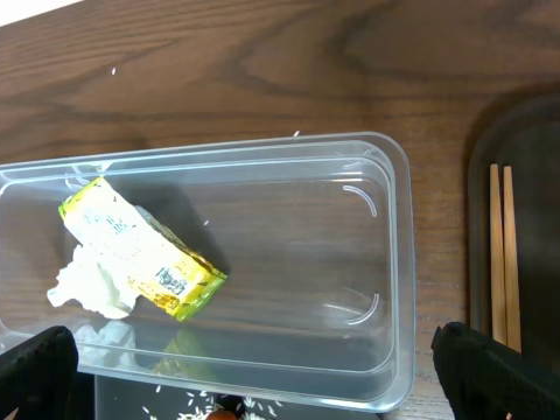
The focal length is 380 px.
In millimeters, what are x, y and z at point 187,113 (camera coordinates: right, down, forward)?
(-81, -83, 323)

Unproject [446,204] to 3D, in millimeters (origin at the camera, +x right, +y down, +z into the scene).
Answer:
(112, -4, 264)

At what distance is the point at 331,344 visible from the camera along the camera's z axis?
279 mm

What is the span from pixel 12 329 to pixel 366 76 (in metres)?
0.337

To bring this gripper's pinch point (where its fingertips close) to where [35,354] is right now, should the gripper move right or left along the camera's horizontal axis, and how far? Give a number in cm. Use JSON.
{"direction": "left", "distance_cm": 4.4}

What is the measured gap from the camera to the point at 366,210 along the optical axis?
277mm

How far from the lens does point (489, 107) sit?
25.9 centimetres

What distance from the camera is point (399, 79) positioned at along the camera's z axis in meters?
0.276

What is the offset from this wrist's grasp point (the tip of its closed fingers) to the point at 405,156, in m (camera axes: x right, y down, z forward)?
(0.065, -0.059, 0.085)

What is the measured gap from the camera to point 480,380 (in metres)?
0.080

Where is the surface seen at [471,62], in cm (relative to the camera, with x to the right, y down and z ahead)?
(12.9, -10.0, 26.3)

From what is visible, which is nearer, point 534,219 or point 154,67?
point 534,219

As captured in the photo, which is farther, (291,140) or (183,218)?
(183,218)

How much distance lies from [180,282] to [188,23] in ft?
0.733

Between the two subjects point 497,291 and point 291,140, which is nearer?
point 291,140

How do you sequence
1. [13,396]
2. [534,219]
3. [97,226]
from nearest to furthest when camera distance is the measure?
[13,396] < [534,219] < [97,226]

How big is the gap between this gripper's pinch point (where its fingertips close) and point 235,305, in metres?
0.213

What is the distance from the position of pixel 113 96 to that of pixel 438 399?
0.363 metres

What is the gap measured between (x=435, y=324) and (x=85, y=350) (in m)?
0.257

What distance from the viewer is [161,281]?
0.286 m

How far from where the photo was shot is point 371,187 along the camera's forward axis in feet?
0.908

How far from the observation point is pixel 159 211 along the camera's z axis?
325 millimetres

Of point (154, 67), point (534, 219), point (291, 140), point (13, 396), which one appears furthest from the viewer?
point (154, 67)

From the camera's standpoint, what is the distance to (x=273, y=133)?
30.0 centimetres

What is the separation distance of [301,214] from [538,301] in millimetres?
161

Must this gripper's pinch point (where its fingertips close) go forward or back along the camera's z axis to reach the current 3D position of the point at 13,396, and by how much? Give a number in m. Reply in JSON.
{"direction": "back", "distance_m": 0.026}

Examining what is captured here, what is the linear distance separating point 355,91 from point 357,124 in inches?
0.97
